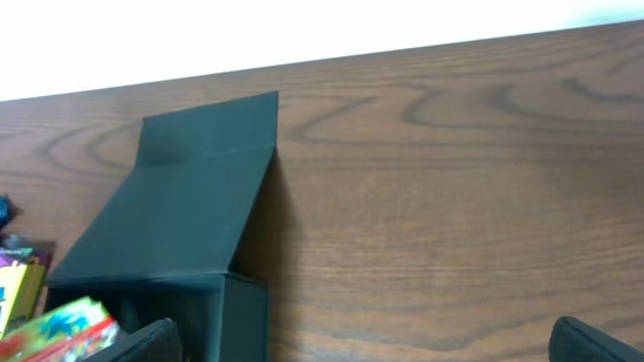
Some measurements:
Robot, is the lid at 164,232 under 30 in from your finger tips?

Yes.

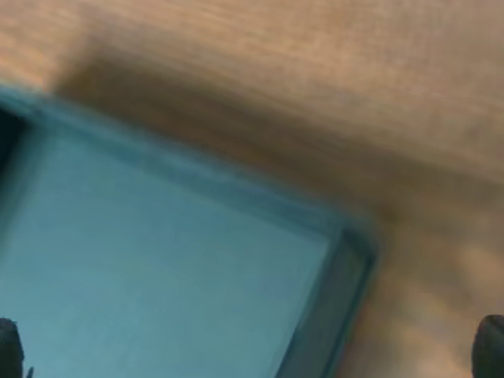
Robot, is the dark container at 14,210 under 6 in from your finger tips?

No.

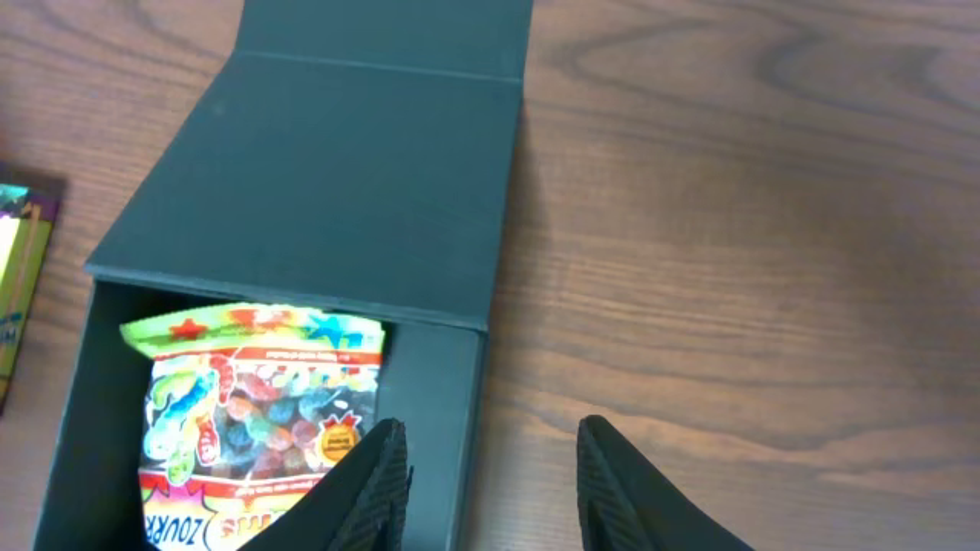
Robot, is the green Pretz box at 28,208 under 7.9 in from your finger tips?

No.

